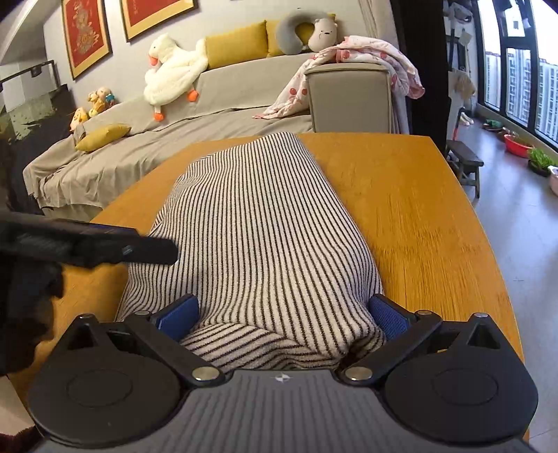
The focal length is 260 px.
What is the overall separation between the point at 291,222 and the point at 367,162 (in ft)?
0.726

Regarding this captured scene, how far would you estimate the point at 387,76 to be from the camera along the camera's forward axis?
56.0 cm

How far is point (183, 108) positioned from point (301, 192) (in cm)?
150.2

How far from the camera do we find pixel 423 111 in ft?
3.274

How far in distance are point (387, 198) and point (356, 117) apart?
0.508 meters

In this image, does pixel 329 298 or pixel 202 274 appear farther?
pixel 202 274

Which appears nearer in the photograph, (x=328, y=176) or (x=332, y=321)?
(x=332, y=321)

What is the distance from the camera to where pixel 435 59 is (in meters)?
0.819

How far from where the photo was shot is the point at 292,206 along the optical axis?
186 millimetres

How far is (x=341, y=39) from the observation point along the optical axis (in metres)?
1.073

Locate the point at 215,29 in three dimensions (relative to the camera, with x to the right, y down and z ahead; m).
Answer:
(-0.424, -1.310, 1.208)

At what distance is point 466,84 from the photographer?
1.027 meters

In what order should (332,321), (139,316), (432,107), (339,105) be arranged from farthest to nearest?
(432,107), (339,105), (332,321), (139,316)

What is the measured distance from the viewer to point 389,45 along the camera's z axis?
71.8 centimetres

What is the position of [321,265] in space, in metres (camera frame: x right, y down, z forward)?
(0.021, 0.016, 0.140)

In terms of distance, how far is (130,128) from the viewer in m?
1.511

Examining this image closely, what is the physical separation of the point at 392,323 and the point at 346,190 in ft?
0.683

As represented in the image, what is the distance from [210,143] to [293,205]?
17.01 inches

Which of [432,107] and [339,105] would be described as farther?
[432,107]

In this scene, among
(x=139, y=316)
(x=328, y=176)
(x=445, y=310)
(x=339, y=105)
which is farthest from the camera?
(x=339, y=105)

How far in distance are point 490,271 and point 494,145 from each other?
260.8 centimetres

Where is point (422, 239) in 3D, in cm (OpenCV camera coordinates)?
(12.1, 0.2, 20.1)

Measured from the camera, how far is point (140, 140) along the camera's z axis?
116.9 cm
